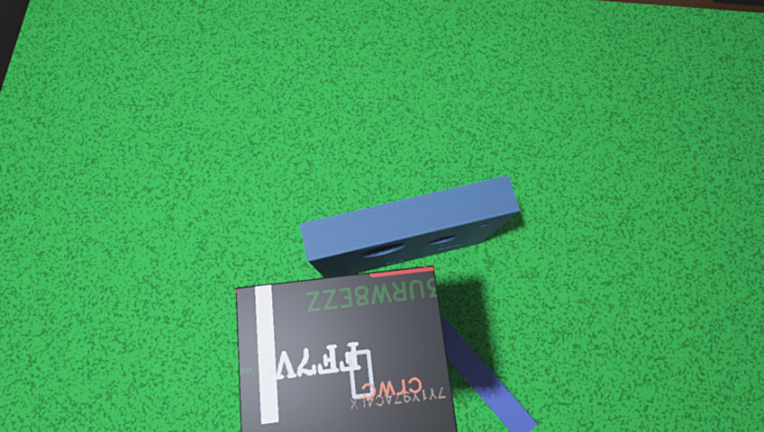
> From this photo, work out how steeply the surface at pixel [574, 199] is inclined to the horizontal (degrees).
0°
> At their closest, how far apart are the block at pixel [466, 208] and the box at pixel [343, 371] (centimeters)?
2.8 cm
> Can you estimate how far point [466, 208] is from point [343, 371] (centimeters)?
18.0 cm
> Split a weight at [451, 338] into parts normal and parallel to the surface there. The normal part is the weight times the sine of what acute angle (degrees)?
90°
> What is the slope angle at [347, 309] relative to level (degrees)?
0°
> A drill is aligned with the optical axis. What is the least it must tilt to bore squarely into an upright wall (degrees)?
76°
